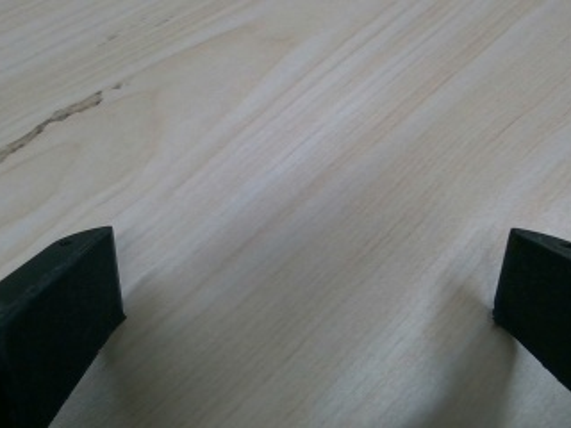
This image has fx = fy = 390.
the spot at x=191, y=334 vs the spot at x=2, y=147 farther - the spot at x=2, y=147
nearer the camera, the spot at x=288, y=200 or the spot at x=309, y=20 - the spot at x=288, y=200
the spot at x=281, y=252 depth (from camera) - 0.107 m
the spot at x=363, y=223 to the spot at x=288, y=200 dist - 0.022 m
